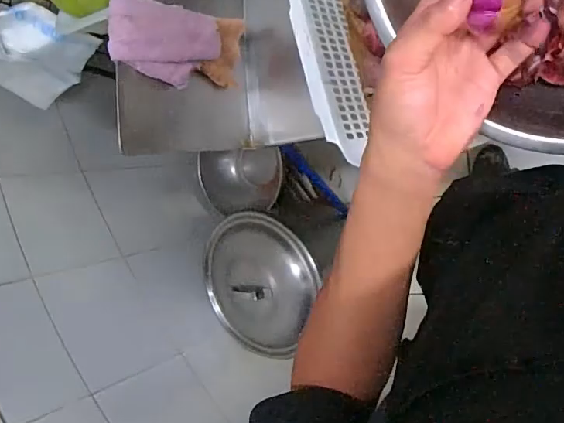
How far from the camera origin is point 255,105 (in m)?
0.722

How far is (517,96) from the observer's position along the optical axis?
365 millimetres

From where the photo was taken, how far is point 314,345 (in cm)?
37.3

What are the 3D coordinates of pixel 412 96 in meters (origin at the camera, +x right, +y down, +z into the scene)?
(0.077, -0.069, 0.272)

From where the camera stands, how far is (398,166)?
29.4cm

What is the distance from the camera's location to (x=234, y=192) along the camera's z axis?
1.466 metres

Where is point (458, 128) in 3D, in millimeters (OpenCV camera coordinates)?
(111, -53, 283)

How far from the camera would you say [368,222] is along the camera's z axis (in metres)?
0.318

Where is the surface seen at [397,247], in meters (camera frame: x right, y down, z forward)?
(0.079, 0.025, 0.322)

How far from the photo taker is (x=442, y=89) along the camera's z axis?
0.291 metres

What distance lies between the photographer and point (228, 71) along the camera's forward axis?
2.192 ft

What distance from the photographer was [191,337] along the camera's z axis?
1.214 m
